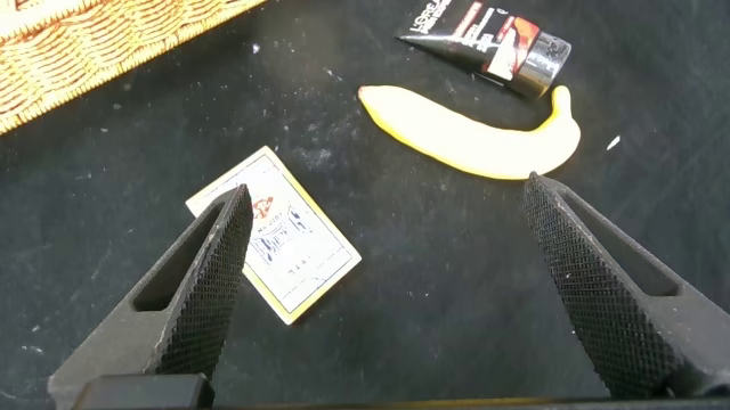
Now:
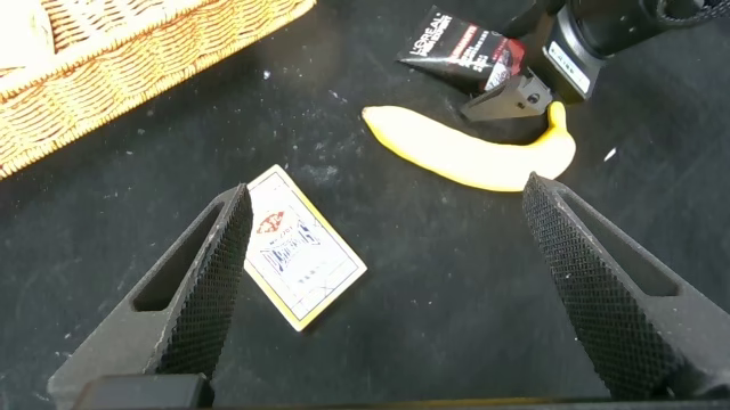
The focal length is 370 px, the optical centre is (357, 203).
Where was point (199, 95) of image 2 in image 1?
[181, 68]
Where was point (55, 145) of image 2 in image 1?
[19, 119]
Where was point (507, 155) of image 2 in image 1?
[509, 141]
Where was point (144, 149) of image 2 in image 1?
[120, 126]
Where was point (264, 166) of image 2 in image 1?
[252, 148]
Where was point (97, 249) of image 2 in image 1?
[69, 235]
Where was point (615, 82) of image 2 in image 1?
[621, 67]
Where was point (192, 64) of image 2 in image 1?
[173, 34]
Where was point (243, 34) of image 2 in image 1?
[230, 3]
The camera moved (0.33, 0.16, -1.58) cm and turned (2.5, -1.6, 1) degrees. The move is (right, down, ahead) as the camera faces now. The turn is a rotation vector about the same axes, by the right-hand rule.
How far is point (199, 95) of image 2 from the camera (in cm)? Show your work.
In image 1: (181, 68)
Lens distortion: small
Corrected for the turn = (181, 68) rotated by (-2.5, 1.6, -1) degrees = (194, 90)
Shift in x = 194 − 199 = -5 px, too small to triangulate
Depth by eye ≈ 27.4 cm
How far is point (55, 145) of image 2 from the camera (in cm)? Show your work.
In image 1: (19, 119)
Lens distortion: small
Corrected for the turn = (19, 119) rotated by (-2.5, 1.6, -1) degrees = (39, 143)
Shift in x = 39 − 55 = -16 px
Pixels from centre = 39 − 357 = -318 px
Depth = (focal length × move right − pixels from centre × move ahead) / shift = (370 × 0.33 − (-318) × (-1.58)) / (-16) = (122.1 − 502.44) / (-16) = -380.34 / (-16) = 23.8 cm
